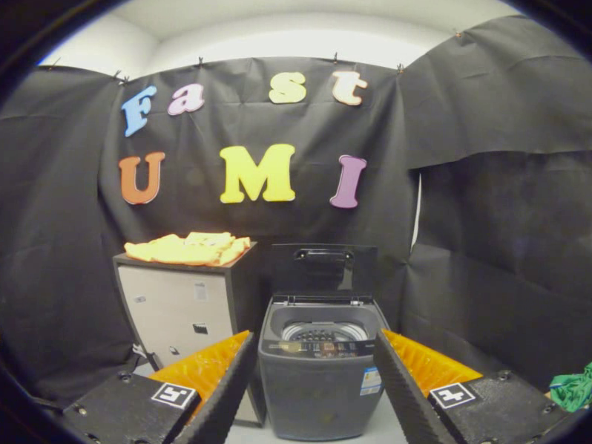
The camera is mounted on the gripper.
the lid actual length (millimeters) ... 341
the lid depth (from camera) (millimeters) ... 787
the small toy washing machine depth (from camera) (millimeters) ... 779
